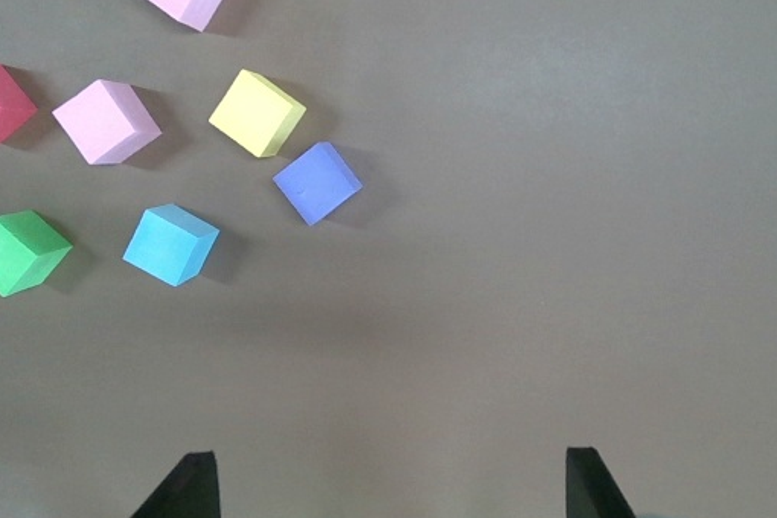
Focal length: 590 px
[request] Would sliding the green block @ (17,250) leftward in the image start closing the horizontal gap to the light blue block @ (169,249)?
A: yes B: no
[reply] B: no
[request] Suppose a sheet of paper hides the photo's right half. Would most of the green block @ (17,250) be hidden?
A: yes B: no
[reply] B: no
